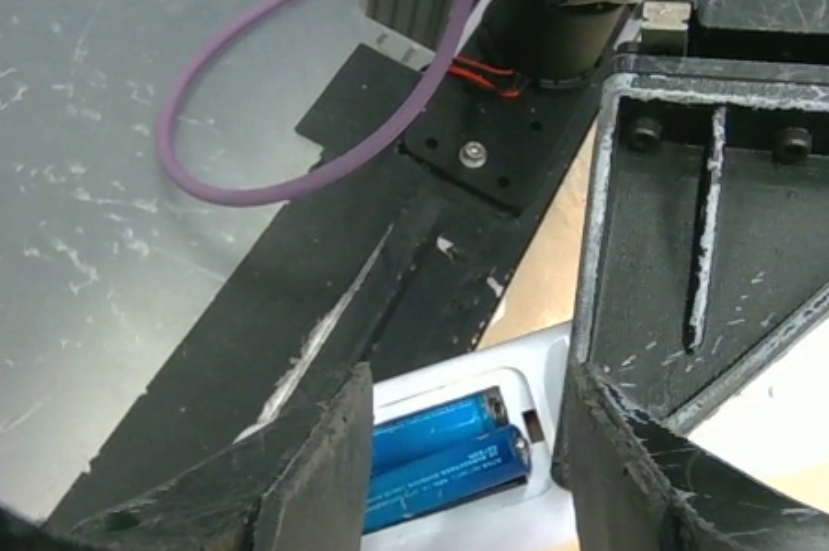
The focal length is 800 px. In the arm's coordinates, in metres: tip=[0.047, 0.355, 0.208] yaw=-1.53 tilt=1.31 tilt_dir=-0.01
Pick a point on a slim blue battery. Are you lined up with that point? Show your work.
Slim blue battery: at (467, 469)
Spot straight below the gripper: (451, 412)
Offset right in the image ≈ 0.004 m
Offset up in the image ≈ -0.012 m
Image right, in the arm's axes = (cos(yaw), sin(yaw)) = (cos(-1.53), sin(-1.53)) = (0.041, -0.999)
Image up, in the arm's axes = (-sin(yaw), cos(yaw)) = (0.999, 0.041)
Move = offset right × image right + offset up × image up = 0.004 × (0.041, -0.999) + (-0.012) × (0.999, 0.041) = (-0.012, -0.004) m
New position = tip + move = (0.047, 0.355) + (-0.012, -0.004) = (0.035, 0.351) m
Distance to move = √((-0.012)² + (-0.004)²) = 0.013 m
Lined up (within 0.02 m)? 0.013 < 0.02, so yes
